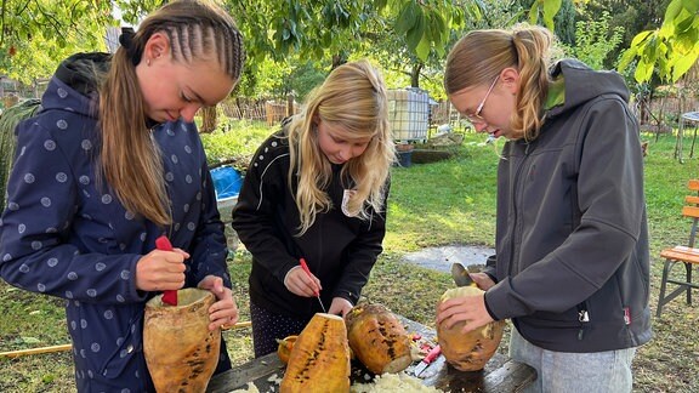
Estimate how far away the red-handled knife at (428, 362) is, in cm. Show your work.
Edges: (440, 347), (413, 375)
Physical size across the line of sight ≈ 13.5 cm
Size in the image = √((440 - 413)² + (375 - 347)²) = 39 px
Focal length ≈ 540 px
Depth = focal length × physical size / size in the image = 540 × 13.5 / 39 = 186.9 cm
